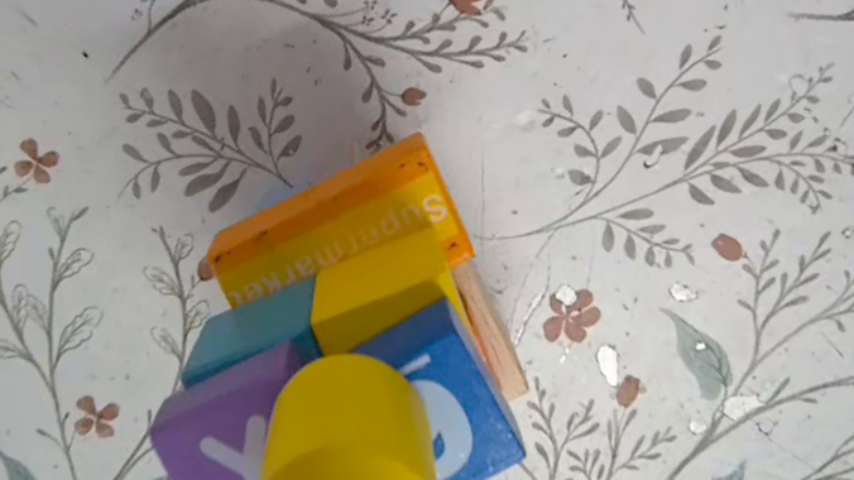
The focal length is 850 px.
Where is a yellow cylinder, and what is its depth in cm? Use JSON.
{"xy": [353, 437], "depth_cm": 13.2}
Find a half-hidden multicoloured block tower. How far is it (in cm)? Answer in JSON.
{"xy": [344, 269], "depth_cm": 19.4}
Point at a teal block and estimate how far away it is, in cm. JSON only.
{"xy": [277, 321], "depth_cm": 18.3}
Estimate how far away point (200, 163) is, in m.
0.240
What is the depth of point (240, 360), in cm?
17.3
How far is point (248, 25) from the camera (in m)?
0.231
